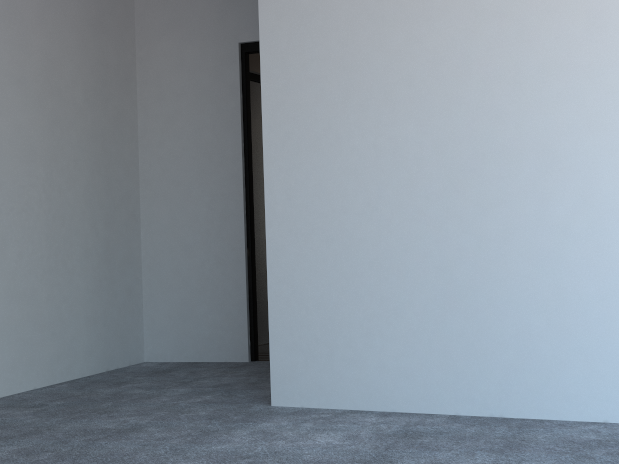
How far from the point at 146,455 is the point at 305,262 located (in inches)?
46.1

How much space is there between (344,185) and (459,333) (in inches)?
33.0

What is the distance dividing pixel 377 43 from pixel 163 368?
2.79 metres

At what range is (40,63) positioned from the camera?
5.22m

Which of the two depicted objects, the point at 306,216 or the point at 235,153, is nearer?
the point at 306,216

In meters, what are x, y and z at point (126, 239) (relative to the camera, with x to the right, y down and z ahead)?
(-1.19, 0.05, 5.95)

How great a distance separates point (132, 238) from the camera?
19.7 feet

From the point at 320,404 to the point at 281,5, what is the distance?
1837 mm

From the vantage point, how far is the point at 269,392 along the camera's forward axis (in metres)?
4.52

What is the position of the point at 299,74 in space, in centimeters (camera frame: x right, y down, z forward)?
(-4, -72, 405)

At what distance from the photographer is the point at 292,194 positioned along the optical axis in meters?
4.07

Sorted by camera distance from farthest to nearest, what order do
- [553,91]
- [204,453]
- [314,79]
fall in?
[314,79], [553,91], [204,453]

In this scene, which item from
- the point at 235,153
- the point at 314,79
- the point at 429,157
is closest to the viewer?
the point at 429,157

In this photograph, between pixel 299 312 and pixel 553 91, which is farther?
pixel 299 312

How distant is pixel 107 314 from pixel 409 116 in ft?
9.13

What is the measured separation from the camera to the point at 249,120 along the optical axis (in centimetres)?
589

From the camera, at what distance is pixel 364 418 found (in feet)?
12.1

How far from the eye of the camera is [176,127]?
19.8 ft

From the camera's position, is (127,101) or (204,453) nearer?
(204,453)

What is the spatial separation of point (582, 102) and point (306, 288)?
1.48 meters

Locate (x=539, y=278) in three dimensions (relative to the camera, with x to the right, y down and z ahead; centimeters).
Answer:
(92, 19, 347)

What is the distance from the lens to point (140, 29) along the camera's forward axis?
6.13 m

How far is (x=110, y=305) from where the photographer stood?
227 inches
